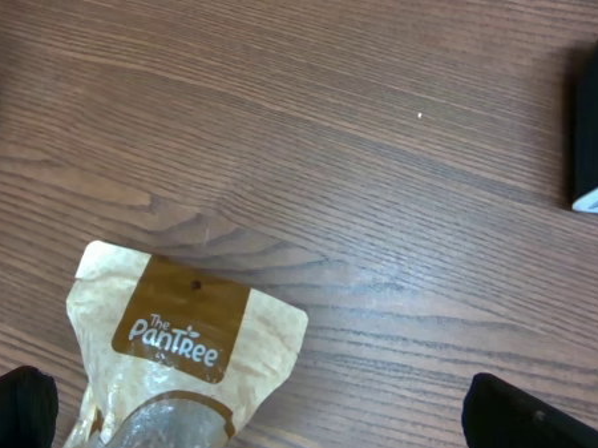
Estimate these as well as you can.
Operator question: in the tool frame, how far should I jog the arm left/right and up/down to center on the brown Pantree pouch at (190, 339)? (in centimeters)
Move 3.7 centimeters left and 9.1 centimeters down.
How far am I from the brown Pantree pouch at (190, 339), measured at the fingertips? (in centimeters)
My estimate: 16.3 centimeters.
